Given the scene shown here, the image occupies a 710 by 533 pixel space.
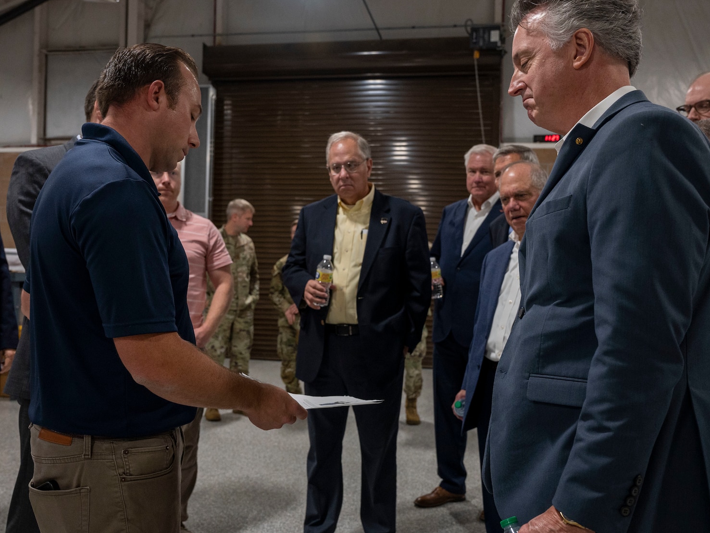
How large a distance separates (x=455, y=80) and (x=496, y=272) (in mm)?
5352

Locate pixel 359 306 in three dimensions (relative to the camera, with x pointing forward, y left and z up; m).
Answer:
(2.66, -0.02, -0.17)

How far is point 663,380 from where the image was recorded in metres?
0.93

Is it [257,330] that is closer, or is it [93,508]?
[93,508]

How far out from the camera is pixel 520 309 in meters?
1.14

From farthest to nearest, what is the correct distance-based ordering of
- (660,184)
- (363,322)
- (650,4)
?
(650,4) > (363,322) > (660,184)

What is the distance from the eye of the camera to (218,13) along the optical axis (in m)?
7.66

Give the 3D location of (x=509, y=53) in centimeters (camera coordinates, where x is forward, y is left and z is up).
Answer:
(746, -182, 251)

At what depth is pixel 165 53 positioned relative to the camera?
130 cm

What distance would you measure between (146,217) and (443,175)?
637 cm

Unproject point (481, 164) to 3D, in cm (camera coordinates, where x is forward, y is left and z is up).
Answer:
(352, -70, 57)

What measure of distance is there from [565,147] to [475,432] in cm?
382

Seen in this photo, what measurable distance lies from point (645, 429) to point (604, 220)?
309 millimetres

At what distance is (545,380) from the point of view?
1.04 metres

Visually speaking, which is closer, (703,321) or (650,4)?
(703,321)

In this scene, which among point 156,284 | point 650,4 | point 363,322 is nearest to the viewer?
point 156,284

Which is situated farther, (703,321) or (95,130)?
(95,130)

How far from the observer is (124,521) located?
3.97ft

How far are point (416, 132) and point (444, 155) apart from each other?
433mm

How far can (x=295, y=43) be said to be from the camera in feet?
24.2

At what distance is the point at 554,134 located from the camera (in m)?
7.41

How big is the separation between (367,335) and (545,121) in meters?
1.57

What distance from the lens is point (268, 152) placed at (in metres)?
7.60
